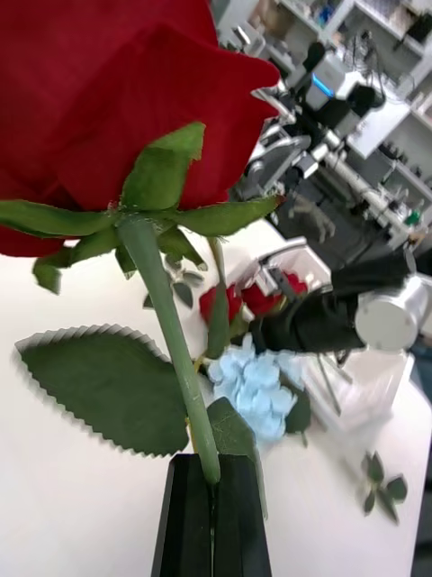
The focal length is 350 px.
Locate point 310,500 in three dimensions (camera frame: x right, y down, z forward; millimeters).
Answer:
(140, 310, 511)

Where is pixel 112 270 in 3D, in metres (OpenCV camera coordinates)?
(-0.169, -0.030, 0.587)

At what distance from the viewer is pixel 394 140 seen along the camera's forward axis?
5098 mm

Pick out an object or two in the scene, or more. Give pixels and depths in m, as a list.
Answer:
- lit blue panel (323, 86): 1.901 m

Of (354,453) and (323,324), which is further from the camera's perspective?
(354,453)

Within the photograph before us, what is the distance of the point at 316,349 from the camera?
0.472 m

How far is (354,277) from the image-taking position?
0.435 m

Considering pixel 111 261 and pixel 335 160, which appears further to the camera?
pixel 335 160

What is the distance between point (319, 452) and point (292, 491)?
0.346 ft

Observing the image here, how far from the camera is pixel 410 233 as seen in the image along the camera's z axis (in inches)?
101.28

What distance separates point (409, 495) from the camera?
2.107 feet

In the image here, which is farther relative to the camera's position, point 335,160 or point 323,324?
point 335,160

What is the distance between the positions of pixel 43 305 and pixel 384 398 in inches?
22.82

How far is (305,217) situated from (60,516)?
3.542 meters

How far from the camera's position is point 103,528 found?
349mm

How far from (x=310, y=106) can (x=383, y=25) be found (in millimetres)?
4083

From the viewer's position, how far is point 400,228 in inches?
100.76

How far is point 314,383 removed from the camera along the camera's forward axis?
686 millimetres
